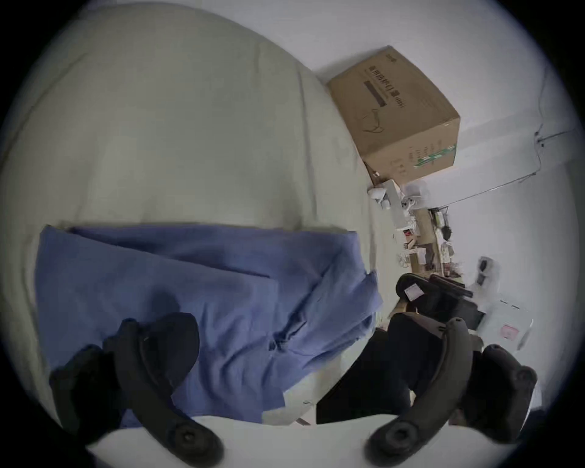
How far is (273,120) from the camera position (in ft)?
0.880

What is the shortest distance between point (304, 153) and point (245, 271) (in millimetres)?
258

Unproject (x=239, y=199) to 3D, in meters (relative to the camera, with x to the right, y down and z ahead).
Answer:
(-0.058, -0.039, 0.183)

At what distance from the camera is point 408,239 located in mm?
1002

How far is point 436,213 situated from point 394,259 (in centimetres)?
222.2

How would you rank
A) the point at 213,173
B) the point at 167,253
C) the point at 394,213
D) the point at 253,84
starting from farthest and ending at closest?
1. the point at 394,213
2. the point at 253,84
3. the point at 213,173
4. the point at 167,253

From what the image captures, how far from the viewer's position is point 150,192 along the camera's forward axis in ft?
0.374

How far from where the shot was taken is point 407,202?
82.8cm

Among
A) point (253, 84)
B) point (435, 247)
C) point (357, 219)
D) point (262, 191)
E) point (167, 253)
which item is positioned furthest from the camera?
point (435, 247)

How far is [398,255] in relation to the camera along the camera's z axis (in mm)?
684

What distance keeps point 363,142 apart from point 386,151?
0.113 meters

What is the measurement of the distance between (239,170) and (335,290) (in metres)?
0.181

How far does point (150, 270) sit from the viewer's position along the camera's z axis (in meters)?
0.095

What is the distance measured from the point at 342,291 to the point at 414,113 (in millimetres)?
788

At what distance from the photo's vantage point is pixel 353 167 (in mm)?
513

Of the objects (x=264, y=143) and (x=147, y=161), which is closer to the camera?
(x=147, y=161)

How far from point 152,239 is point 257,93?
1.046ft

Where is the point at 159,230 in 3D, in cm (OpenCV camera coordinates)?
(-10.4, -0.4, 11.0)

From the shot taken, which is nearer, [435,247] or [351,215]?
[351,215]

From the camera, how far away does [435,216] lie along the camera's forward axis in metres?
1.939

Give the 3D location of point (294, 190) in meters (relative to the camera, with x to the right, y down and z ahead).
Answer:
(0.002, -0.066, 0.255)

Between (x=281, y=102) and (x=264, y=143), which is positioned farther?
(x=281, y=102)

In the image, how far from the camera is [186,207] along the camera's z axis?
0.138 metres
